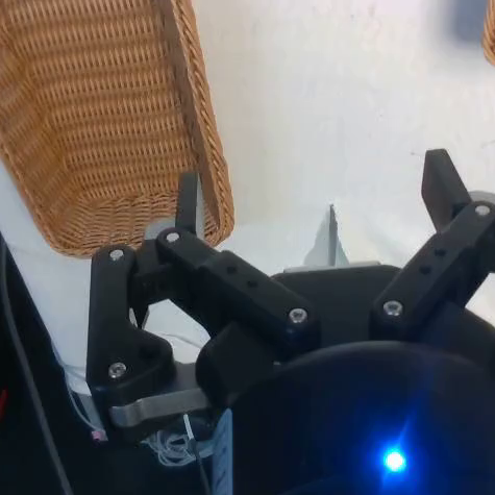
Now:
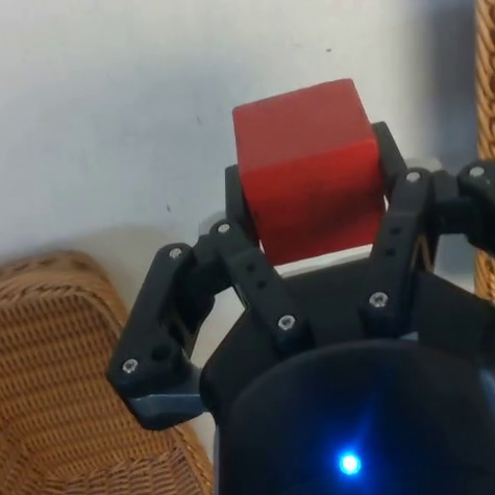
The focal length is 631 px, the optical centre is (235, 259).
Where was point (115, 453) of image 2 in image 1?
[142, 183]
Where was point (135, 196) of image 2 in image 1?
out of view
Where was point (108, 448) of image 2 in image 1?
[137, 177]
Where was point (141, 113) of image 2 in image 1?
out of view
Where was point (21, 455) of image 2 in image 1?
[61, 169]
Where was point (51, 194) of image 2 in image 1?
out of view
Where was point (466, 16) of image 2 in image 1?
out of view
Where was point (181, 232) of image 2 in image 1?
out of view
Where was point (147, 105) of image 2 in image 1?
out of view
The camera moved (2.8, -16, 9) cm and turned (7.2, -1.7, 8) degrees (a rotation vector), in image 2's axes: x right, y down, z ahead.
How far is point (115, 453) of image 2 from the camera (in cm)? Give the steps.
Same point in image 1: (142, 183)
Lens distortion: small
With the camera's turn undone = (142, 183) rotated by (-7.2, 1.7, -8) degrees = (157, 275)
Disparity in y = 275 - 453 = -178 px
Pixels from centre = 275 - 259 = 16 px
Depth = (focal length × move down - pixels from centre × move ahead) / disparity = (631 × (-16) - 16 × 9) / (-178) = (-10096 - 144) / (-178) = -10240 / (-178) = 57.5 cm
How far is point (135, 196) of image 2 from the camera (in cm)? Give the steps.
Same point in image 1: out of view, so can't triangulate
Depth ≈ 42.3 cm
